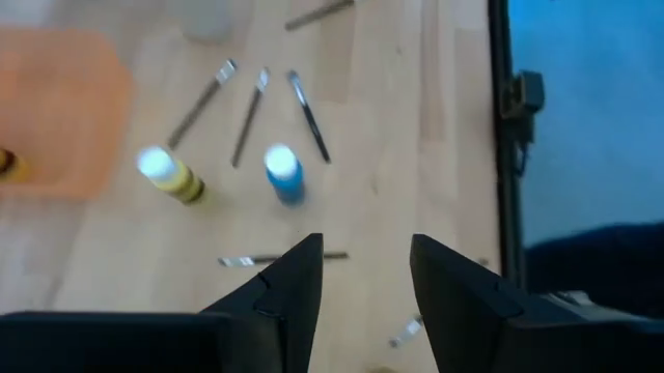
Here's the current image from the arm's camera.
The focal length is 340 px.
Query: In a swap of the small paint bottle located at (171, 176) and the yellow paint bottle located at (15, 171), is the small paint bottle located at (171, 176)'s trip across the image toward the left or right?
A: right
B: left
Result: B: left
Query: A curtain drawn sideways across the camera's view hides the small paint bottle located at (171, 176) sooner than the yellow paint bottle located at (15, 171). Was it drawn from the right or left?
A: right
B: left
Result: A: right
